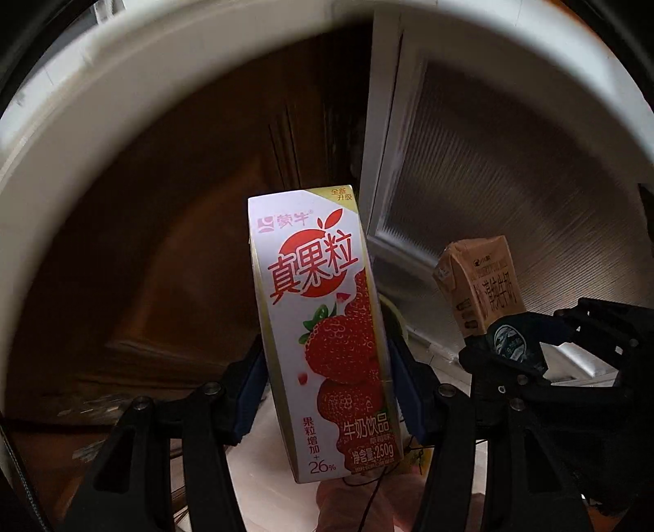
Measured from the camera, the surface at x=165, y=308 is 16.3 cm away.
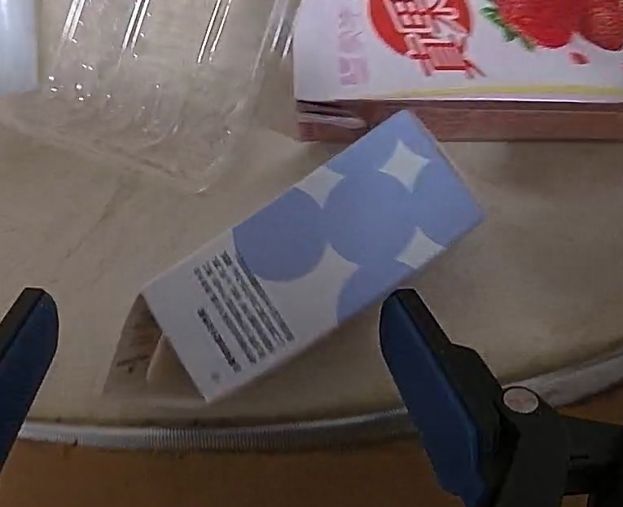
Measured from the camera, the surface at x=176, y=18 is 16.3 cm away.
